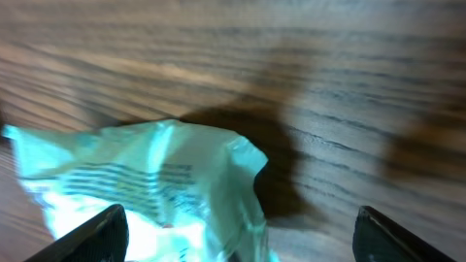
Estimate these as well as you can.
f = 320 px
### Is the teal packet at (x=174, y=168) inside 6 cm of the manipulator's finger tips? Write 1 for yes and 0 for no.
1

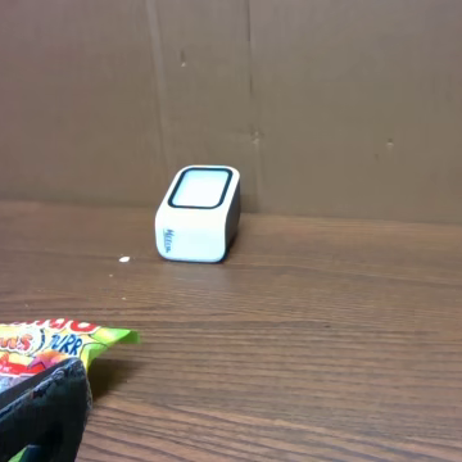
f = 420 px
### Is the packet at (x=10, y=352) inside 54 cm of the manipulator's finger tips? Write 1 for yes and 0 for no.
1

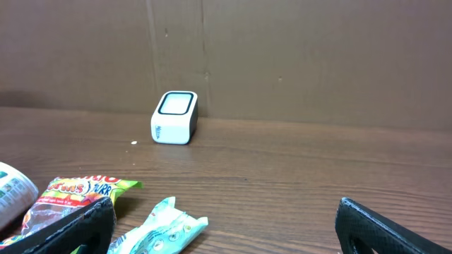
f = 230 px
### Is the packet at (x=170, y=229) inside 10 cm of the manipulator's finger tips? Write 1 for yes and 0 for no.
0

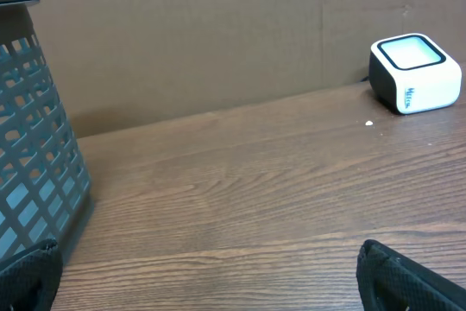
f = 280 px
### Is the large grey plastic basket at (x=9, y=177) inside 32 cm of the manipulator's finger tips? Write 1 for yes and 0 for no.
1

